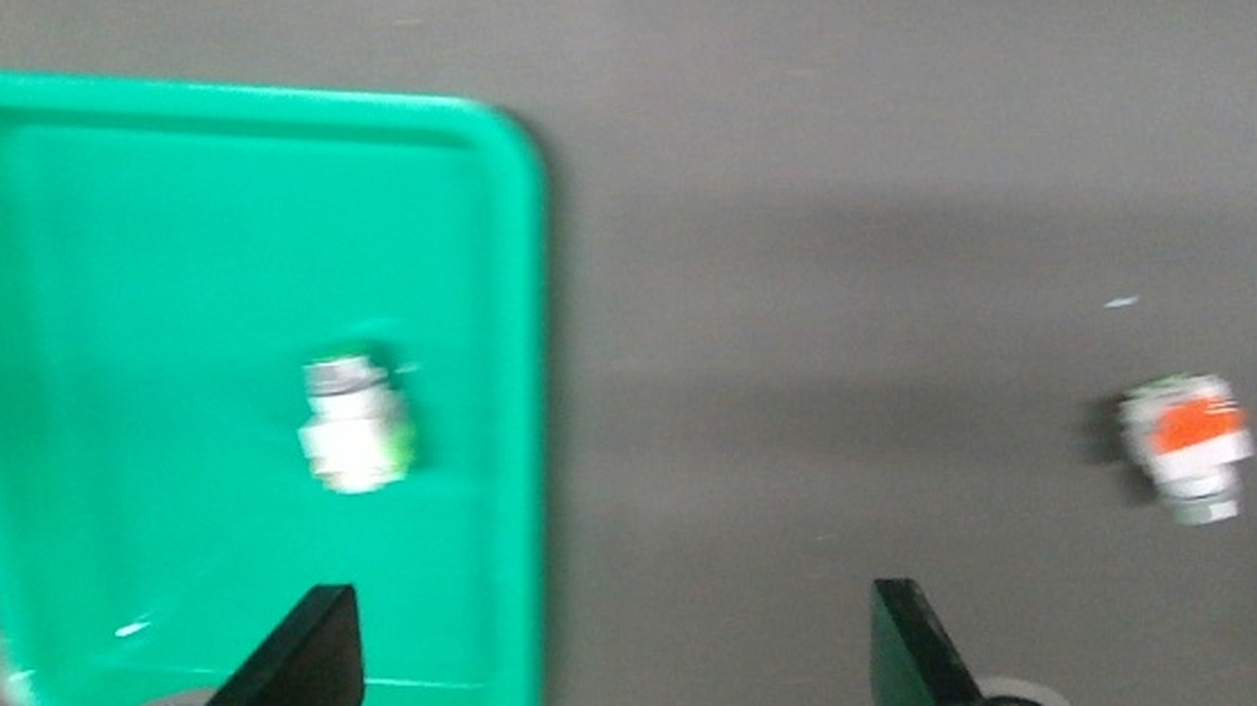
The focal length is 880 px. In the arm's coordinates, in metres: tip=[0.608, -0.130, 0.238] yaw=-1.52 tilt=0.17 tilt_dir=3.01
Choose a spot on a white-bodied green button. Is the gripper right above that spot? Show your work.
White-bodied green button: pixel (359, 425)
Going straight down, the gripper lands at: (668, 310)
Offset right in the picture ≈ -0.135 m
Offset up in the picture ≈ -0.042 m
Picture right, in the arm's axes = (cos(yaw), sin(yaw)) = (cos(-1.52), sin(-1.52)) = (0.051, -0.999)
Picture up, in the arm's axes = (-sin(yaw), cos(yaw)) = (0.999, 0.051)
Move = offset right · picture right + offset up · picture up = -0.135 · (0.051, -0.999) + (-0.042) · (0.999, 0.051) = (-0.049, 0.133) m
New position = tip + move = (0.608, -0.130) + (-0.049, 0.133) = (0.559, 0.003) m
Length of the move = √((-0.049)² + 0.133²) = 0.142 m
Lined up (within 0.02 m)? 0.142 ≥ 0.02, so no
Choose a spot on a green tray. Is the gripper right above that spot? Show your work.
Green tray: pixel (150, 213)
Going straight down, the gripper lands at: (668, 310)
Offset right in the picture ≈ -0.232 m
Offset up in the picture ≈ 0.049 m
Picture right, in the arm's axes = (cos(yaw), sin(yaw)) = (cos(-1.52), sin(-1.52)) = (0.051, -0.999)
Picture up, in the arm's axes = (-sin(yaw), cos(yaw)) = (0.999, 0.051)
Move = offset right · picture right + offset up · picture up = -0.232 · (0.051, -0.999) + 0.049 · (0.999, 0.051) = (0.037, 0.234) m
New position = tip + move = (0.608, -0.130) + (0.037, 0.234) = (0.645, 0.104) m
Length of the move = √(0.037² + 0.234²) = 0.237 m
Lined up (within 0.02 m)? 0.237 ≥ 0.02, so no
